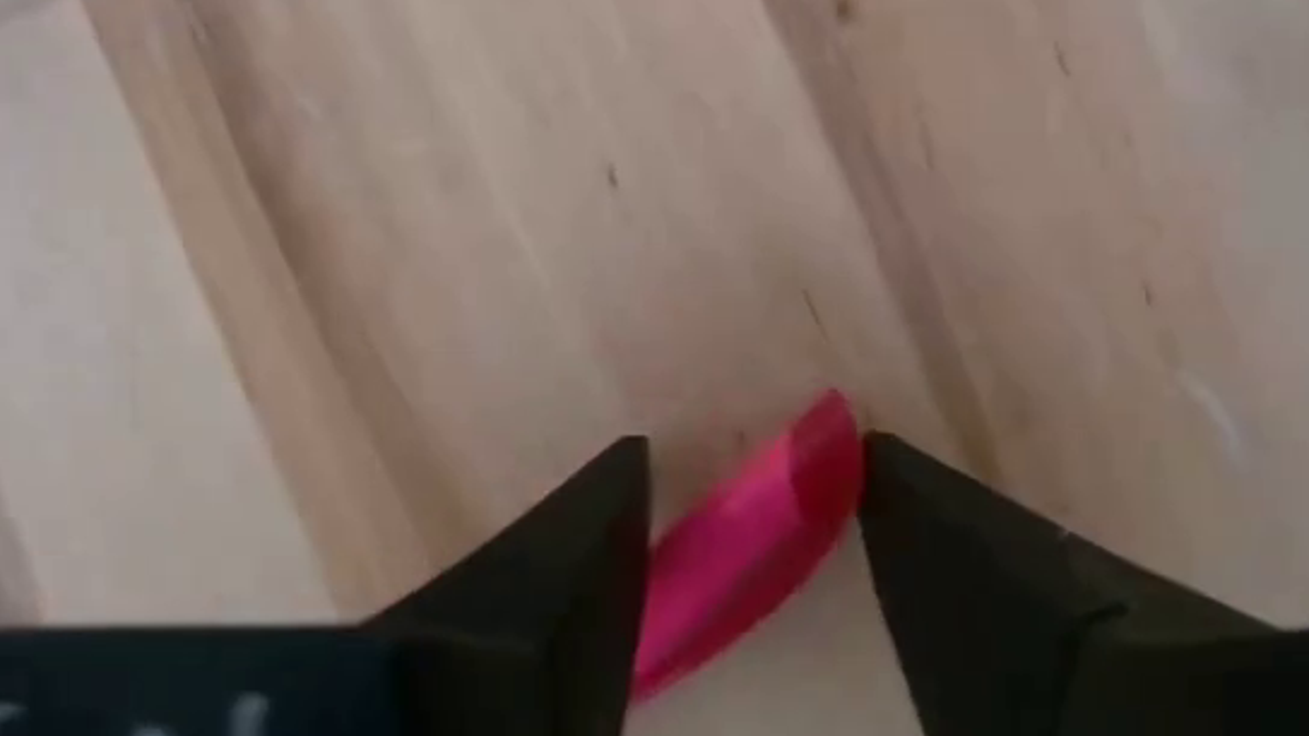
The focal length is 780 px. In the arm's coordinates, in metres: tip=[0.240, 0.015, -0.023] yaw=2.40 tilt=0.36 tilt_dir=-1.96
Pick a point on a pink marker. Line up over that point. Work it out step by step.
Pink marker: pixel (742, 549)
Going straight down, the gripper lands at: (762, 477)
Offset right in the image ≈ -0.002 m
Offset up in the image ≈ -0.008 m
Image right, in the arm's axes = (cos(yaw), sin(yaw)) = (cos(2.40), sin(2.40)) = (-0.737, 0.675)
Image up, in the arm's axes = (-sin(yaw), cos(yaw)) = (-0.675, -0.737)
Move = offset right · image right + offset up · image up = -0.002 · (-0.737, 0.675) + (-0.008) · (-0.675, -0.737) = (0.007, 0.005) m
New position = tip + move = (0.240, 0.015) + (0.007, 0.005) = (0.247, 0.020) m
Length of the move = √(0.007² + 0.005²) = 0.009 m
Already lined up (within 0.02 m)? 0.009 < 0.02, so yes
